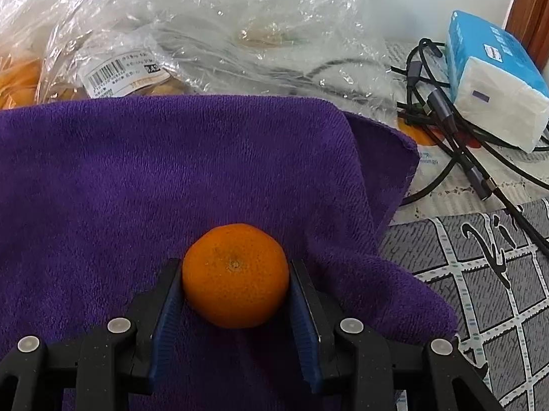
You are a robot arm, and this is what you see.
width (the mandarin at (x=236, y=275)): 3.7cm
